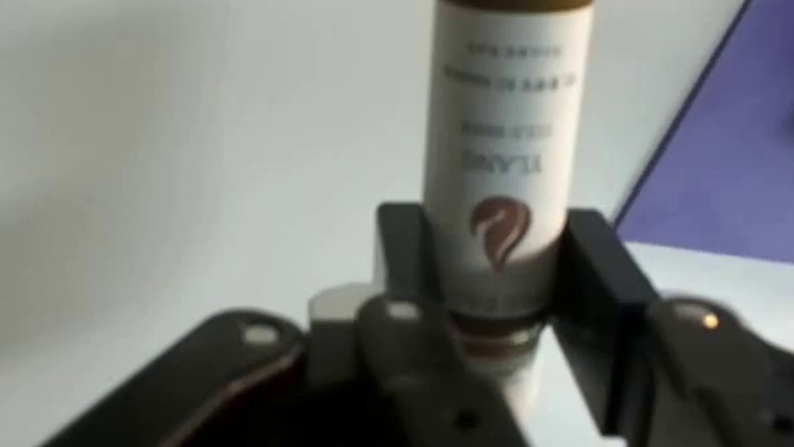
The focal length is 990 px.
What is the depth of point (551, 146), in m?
0.150
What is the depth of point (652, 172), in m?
0.304
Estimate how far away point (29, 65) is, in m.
0.221
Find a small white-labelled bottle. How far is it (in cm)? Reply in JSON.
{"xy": [508, 116], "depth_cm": 14.7}
